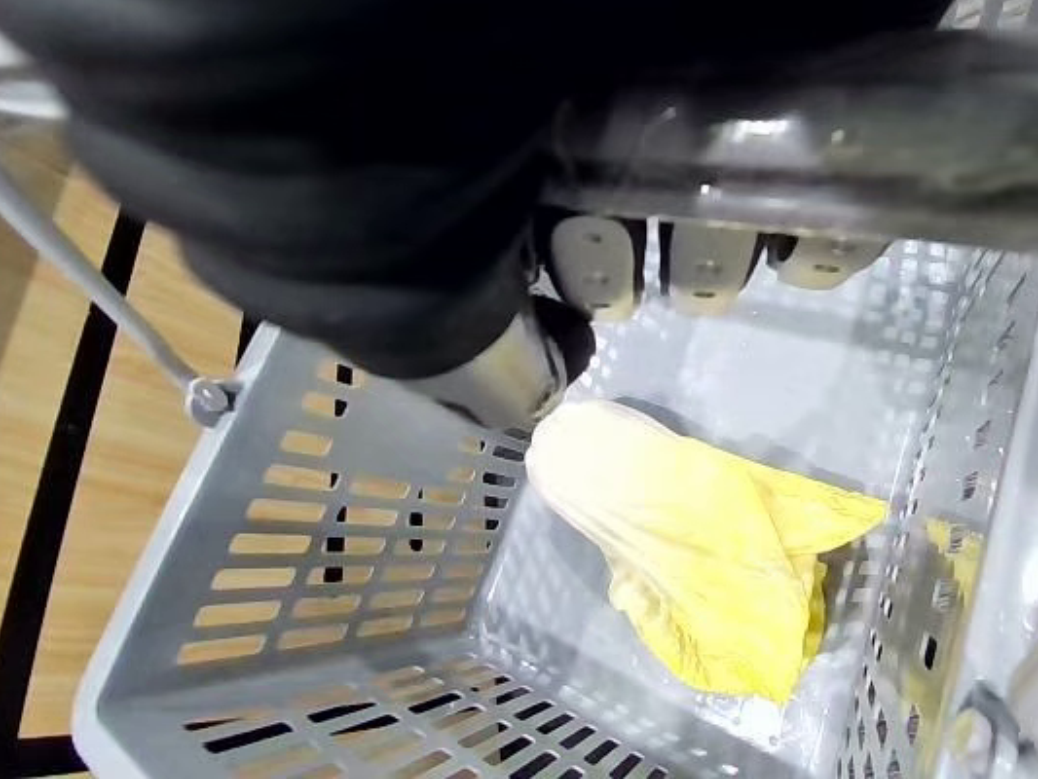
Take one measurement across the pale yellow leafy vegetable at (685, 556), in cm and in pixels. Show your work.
Actual size ≈ 14.8 cm
Endpoints: (550, 507), (826, 608)
Size in pixels = √((826 - 550)² + (608 - 507)²) = 294 px
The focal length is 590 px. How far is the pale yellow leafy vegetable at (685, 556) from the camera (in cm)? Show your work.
Depth = focal length × actual size / size in pixels = 590 × 14.8 / 294 = 29.7 cm
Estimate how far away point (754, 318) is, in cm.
34.7
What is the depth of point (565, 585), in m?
0.35
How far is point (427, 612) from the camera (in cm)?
33.5
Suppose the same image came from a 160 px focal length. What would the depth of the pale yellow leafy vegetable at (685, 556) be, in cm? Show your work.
Depth = focal length × actual size / size in pixels = 160 × 14.8 / 294 = 8.1 cm
